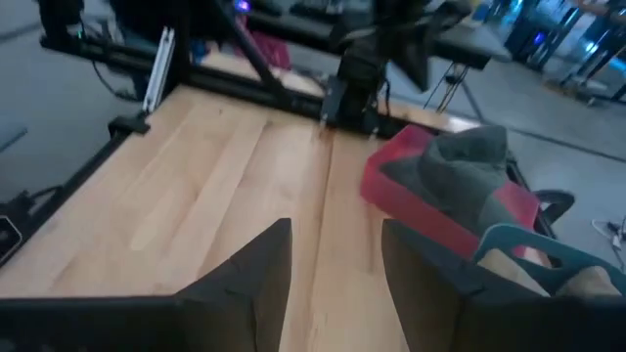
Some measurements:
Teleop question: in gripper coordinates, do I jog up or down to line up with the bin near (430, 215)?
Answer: down
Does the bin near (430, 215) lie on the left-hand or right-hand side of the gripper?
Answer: right
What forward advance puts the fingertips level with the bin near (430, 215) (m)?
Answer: approximately 0.319 meters
